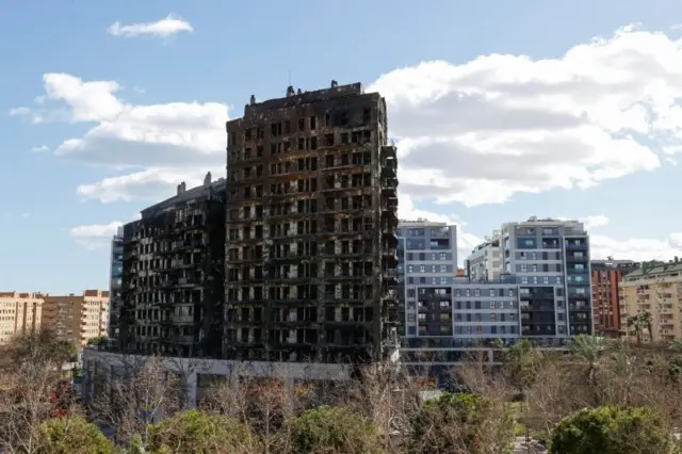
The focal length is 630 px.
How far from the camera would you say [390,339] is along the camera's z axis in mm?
71562

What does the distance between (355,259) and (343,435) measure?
3422cm

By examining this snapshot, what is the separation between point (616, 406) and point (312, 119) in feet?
160

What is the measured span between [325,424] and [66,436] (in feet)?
45.4

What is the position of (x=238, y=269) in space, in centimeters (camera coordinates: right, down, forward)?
(-1235, 505, 7575)

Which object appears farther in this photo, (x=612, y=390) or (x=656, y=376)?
(x=656, y=376)

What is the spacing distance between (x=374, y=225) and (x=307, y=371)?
16683mm

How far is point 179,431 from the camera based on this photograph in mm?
35031

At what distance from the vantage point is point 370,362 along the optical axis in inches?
2515

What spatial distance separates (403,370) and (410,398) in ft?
67.4

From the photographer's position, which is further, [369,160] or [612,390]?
[369,160]

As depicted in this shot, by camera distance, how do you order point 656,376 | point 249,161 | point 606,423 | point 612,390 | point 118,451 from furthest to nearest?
point 249,161, point 656,376, point 612,390, point 118,451, point 606,423

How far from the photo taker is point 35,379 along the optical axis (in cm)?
7531

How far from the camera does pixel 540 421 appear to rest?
62781 mm

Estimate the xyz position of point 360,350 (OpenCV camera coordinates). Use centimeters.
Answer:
(205, 1279, 6556)

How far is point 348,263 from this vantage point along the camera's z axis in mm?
68000

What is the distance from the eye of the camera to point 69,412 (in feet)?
178

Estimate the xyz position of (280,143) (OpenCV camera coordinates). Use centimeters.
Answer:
(-710, -987, 7444)

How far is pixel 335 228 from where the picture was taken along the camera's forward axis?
69.3m

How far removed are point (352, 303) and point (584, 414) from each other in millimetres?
36983

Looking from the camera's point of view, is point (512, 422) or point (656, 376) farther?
point (656, 376)

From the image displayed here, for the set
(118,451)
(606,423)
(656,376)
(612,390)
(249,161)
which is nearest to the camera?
(606,423)

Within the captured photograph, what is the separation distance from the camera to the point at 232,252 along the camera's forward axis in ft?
251
